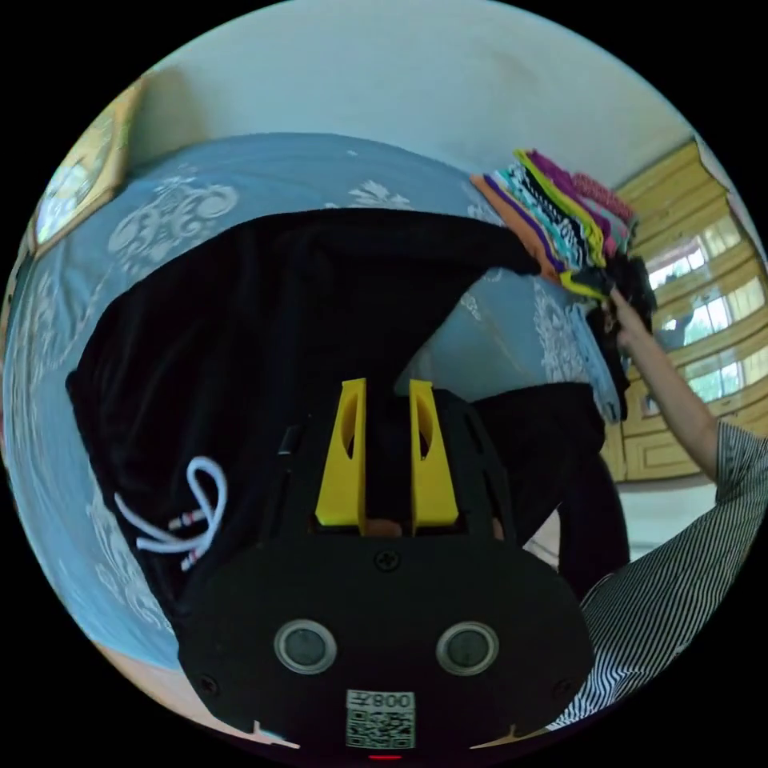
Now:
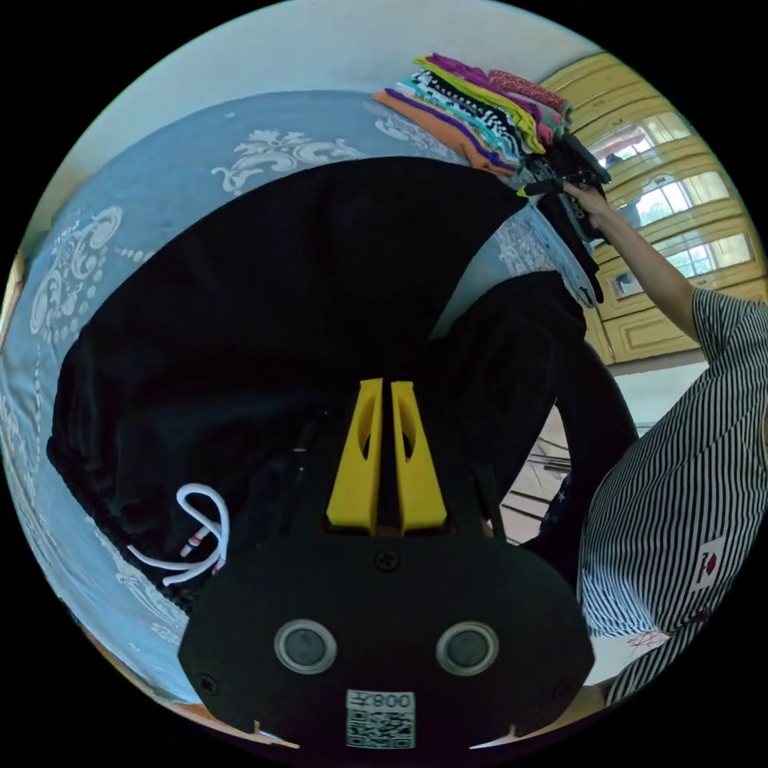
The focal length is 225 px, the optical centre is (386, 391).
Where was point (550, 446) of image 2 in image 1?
[542, 551]
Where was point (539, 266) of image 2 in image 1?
[575, 376]
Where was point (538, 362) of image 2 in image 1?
[551, 465]
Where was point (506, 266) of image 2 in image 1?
[544, 372]
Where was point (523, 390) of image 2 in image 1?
[531, 487]
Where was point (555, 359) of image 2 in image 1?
[567, 467]
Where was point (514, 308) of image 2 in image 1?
[542, 412]
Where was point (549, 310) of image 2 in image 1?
[573, 420]
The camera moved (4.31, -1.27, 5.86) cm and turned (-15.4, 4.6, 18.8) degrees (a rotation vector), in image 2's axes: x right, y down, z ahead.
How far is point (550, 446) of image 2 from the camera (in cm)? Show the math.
Same point in image 1: (542, 551)
Lens distortion: too large to triangulate
Depth ≈ 171.5 cm
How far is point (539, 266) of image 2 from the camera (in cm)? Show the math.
Same point in image 1: (575, 376)
Lens distortion: too large to triangulate
Depth ≈ 77.8 cm
